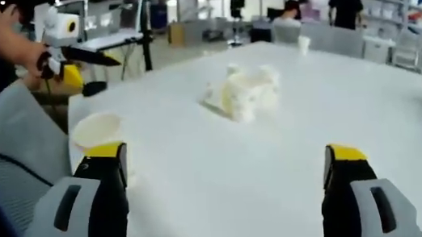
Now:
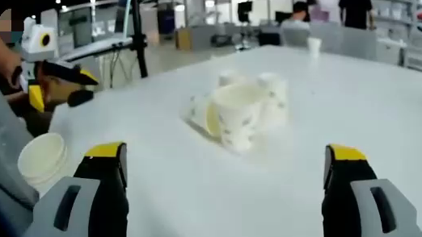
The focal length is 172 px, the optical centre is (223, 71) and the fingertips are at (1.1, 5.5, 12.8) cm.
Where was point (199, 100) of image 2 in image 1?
[214, 85]
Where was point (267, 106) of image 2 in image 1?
[265, 94]
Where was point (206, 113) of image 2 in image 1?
[221, 94]
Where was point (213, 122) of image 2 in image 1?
[227, 101]
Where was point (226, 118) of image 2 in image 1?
[239, 97]
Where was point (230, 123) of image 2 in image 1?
[241, 101]
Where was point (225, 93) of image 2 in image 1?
[236, 79]
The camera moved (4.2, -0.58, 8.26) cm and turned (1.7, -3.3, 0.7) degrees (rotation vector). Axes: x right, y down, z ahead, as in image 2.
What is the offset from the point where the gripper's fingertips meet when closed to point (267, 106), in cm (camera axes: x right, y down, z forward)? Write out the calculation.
Match in image 1: (265, 94)
Lens distortion: small
With the camera's turn undone = (265, 94) rotated by (-1.7, 3.3, -0.7) degrees = (276, 99)
Shift in x = 276 − 267 = 9 px, too small to triangulate
Depth ≈ 28.0 cm
Right of the camera ≈ 7.3 cm
Down from the camera ≈ 6.0 cm
Offset = (right, down, depth) − fingertips = (7.3, 6.0, 28.0) − (1.1, 5.5, 12.8) = (6.2, 0.5, 15.2) cm
Is that point where the fingertips would close? no
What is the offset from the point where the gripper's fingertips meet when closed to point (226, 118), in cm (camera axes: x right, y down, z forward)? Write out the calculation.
Match in image 1: (239, 97)
Lens distortion: small
With the camera's turn undone = (239, 97) rotated by (-1.7, 3.3, -0.7) degrees = (250, 102)
Shift in x = 250 − 226 = 24 px
Pixels from centre = 250 − 223 = 27 px
Depth = (focal length × move right − pixels from centre × move ahead) / shift = (172 × 4.2 − 27 × 8.26) / 24 = (722.4 − 223.02) / 24 = 499.38 / 24 = 20.8 cm
Right of the camera = (x − centre x) × depth / focal length = (226 − 223) × 20.8 / 172 = 0.4 cm
Down from the camera = (y − centre y) × depth / focal length = (118 − 71) × 20.8 / 172 = 5.7 cm
Offset = (right, down, depth) − fingertips = (0.4, 5.7, 20.8) − (1.1, 5.5, 12.8) = (-0.7, 0.2, 8.0) cm
Is that point where the fingertips would close? no
